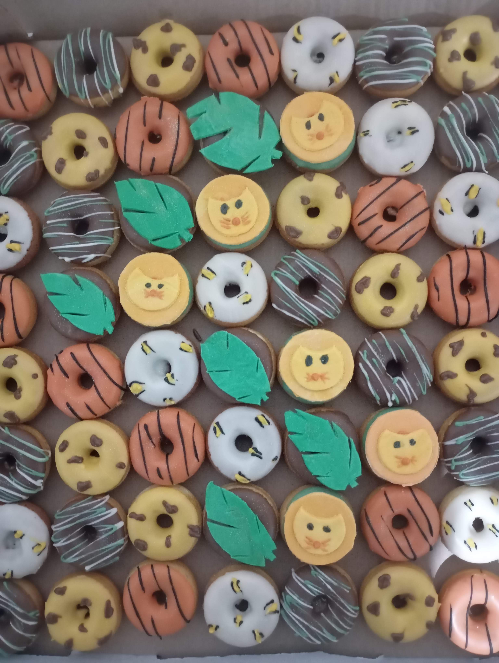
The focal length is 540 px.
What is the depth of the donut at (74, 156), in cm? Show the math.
Edge pixels: (79, 112), (79, 189)
Actual size ≈ 5.4 cm
Apparent size = 189 - 112 = 77 px
Distance = focal length * actual size / apparent size = 540 * 5.4 / 77 = 37.9 cm
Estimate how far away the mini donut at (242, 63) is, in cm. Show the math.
Edge pixels: (247, 21), (247, 97)
Actual size ≈ 5.5 cm
Apparent size = 97 - 21 = 76 px
Distance = focal length * actual size / apparent size = 540 * 5.5 / 76 = 39.1 cm
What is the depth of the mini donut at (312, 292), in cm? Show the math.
Edge pixels: (309, 249), (309, 326)
Actual size ≈ 5.9 cm
Apparent size = 326 - 249 = 77 px
Distance = focal length * actual size / apparent size = 540 * 5.9 / 77 = 41.4 cm
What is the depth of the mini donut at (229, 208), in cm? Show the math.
Edge pixels: (195, 212), (271, 212)
Actual size ≈ 5.9 cm
Apparent size = 271 - 195 = 76 px
Distance = focal length * actual size / apparent size = 540 * 5.9 / 76 = 41.9 cm
